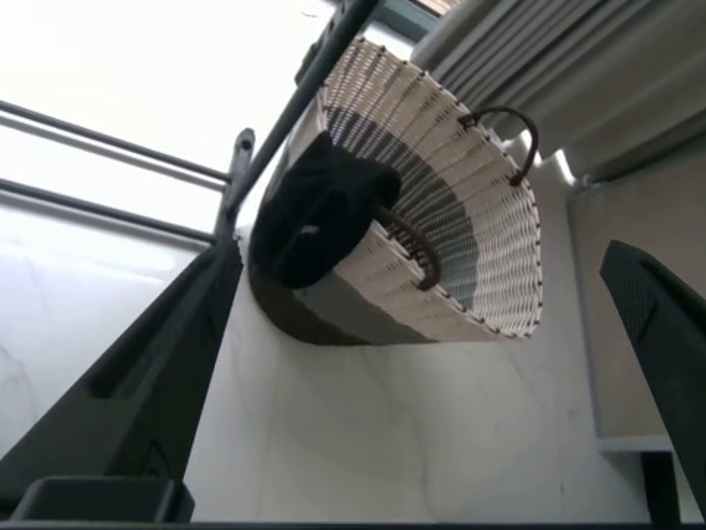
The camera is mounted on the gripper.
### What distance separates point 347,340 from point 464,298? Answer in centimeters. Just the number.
24

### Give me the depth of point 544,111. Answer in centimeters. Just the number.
134

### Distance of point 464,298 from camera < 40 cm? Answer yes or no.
no

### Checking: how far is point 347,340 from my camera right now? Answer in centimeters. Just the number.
93

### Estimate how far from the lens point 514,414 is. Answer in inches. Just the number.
48

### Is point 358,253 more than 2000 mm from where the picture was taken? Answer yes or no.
no

